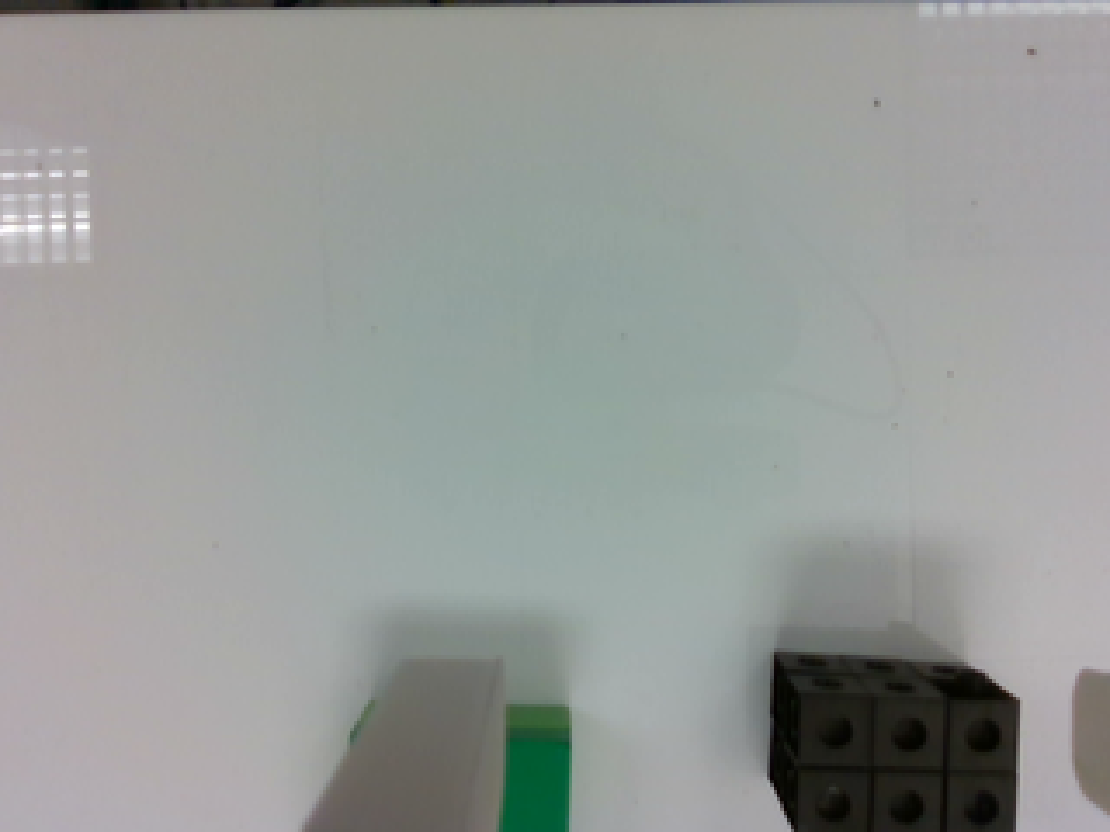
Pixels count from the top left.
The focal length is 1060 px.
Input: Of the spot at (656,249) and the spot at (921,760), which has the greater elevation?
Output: spot at (921,760)
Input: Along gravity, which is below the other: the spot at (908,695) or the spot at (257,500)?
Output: spot at (257,500)
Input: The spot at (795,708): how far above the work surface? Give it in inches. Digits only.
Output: 1.2
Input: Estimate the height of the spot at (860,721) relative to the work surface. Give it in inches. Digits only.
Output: 1.5
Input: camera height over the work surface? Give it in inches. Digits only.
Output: 12.3
